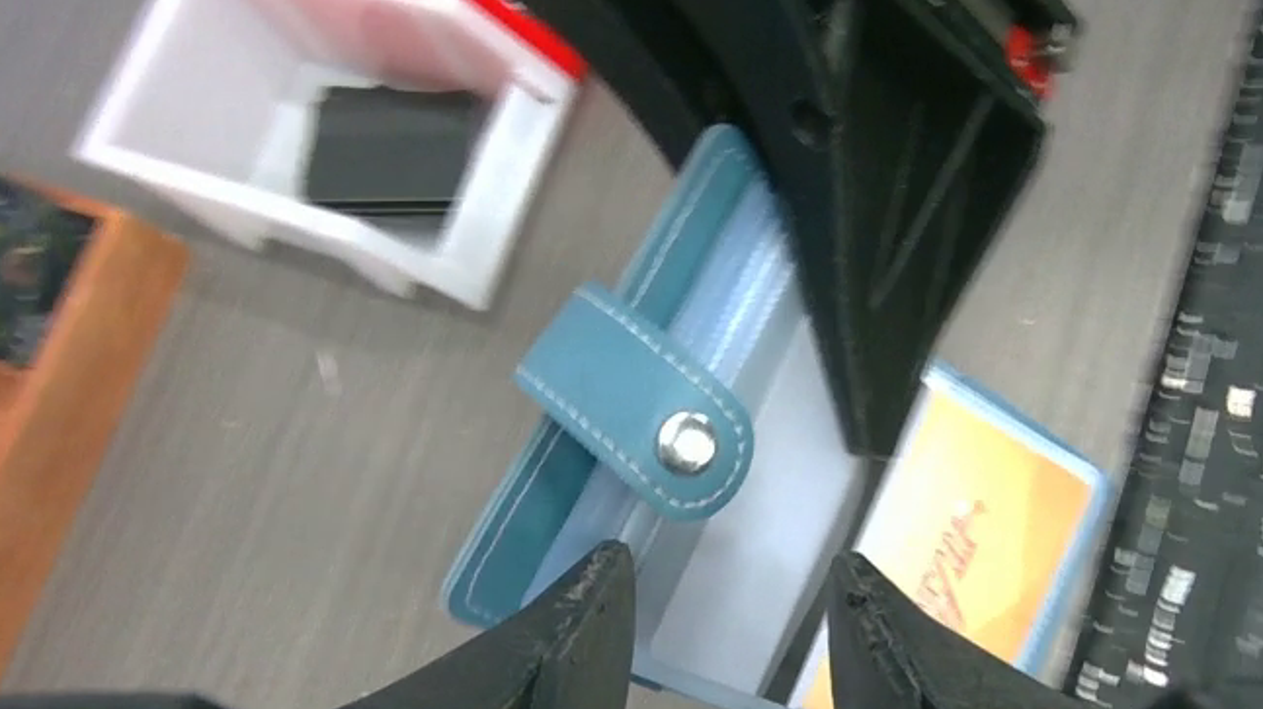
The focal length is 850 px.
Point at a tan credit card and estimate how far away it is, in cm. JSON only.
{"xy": [990, 493], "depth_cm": 21.1}
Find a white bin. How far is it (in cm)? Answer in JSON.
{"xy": [243, 47], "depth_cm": 42.0}
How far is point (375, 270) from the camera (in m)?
0.40
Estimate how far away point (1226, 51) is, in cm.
40.2
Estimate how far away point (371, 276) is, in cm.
41.1
